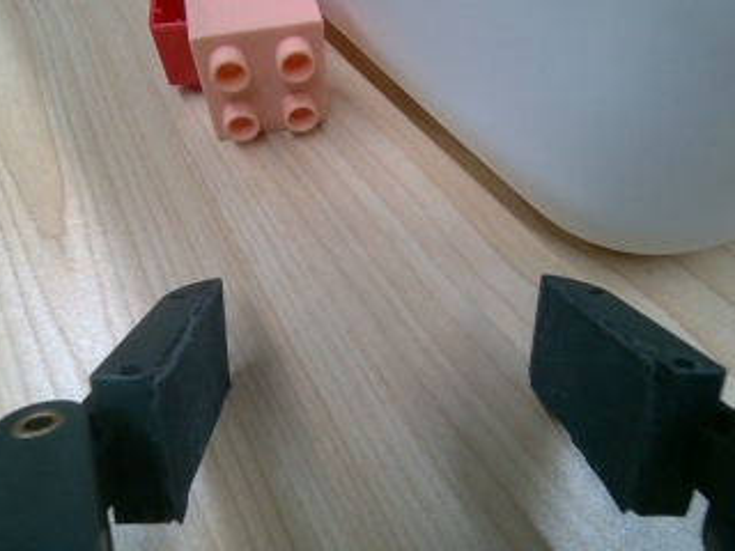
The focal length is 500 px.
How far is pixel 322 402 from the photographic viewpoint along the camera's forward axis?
0.338 ft

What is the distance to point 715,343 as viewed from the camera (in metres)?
0.115

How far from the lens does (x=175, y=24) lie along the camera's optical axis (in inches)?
5.04

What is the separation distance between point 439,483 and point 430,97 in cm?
9.0

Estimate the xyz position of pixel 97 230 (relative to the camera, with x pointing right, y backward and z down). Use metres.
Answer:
(-0.068, -0.122, -0.011)

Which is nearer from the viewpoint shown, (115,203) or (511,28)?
(511,28)

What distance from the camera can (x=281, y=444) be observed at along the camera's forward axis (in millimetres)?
98

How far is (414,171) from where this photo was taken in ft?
0.448

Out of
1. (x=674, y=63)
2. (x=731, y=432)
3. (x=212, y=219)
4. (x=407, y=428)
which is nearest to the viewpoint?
(x=731, y=432)

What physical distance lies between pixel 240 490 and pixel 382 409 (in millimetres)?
32

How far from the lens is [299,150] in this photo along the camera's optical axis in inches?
5.45

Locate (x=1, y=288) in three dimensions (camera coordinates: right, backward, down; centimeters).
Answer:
(-8.6, -11.2, 0.3)

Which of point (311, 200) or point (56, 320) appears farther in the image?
point (311, 200)

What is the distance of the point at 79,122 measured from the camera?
0.140 m

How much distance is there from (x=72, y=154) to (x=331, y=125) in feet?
0.240

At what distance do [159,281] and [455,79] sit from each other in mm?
83

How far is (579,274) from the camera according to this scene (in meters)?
0.122

